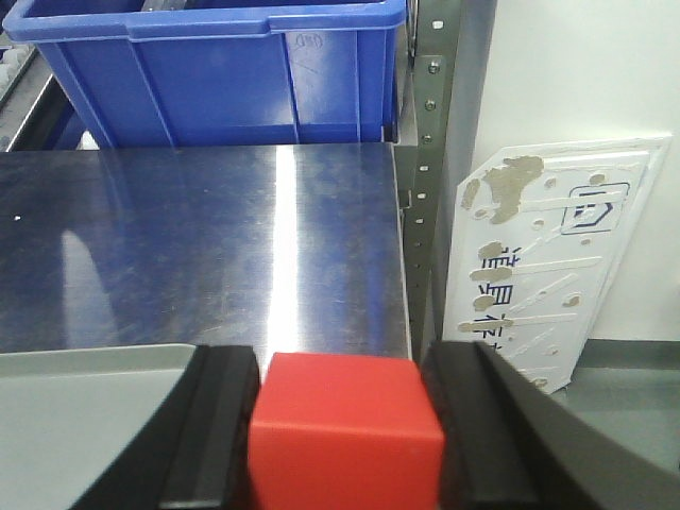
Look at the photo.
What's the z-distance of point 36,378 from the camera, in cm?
Its depth is about 35.7 cm.

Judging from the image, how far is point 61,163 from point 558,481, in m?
Best guess: 0.597 m.

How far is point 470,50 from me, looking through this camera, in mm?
About 764 mm.

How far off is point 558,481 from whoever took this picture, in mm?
About 69 mm from the camera.

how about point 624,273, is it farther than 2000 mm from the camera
no

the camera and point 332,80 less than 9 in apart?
no

